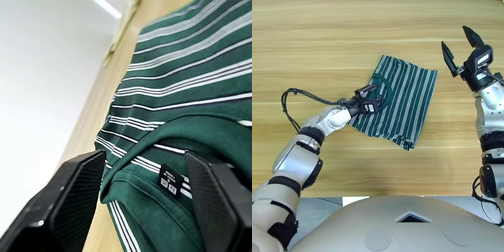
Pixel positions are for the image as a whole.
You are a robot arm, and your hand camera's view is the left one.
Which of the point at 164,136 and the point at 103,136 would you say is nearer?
the point at 164,136

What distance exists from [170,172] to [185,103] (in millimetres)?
59

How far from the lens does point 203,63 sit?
5.33 inches

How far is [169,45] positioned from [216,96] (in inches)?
4.90

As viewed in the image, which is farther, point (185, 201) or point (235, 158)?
point (185, 201)

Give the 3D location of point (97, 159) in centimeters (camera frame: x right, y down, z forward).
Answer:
(-1.5, 1.8, 8.7)

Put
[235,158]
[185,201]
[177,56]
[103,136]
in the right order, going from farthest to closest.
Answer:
1. [103,136]
2. [177,56]
3. [185,201]
4. [235,158]

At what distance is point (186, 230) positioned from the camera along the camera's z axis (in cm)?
8.5

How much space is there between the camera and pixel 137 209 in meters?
0.12

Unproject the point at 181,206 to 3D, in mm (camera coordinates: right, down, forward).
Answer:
(35, 51, 95)

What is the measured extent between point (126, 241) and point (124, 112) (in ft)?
0.53

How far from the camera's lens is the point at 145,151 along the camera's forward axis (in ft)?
0.49

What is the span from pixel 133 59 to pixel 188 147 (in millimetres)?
218

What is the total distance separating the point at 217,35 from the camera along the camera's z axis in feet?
0.43

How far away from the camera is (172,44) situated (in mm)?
194

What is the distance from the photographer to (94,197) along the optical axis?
84 mm

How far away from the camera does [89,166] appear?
0.08 meters
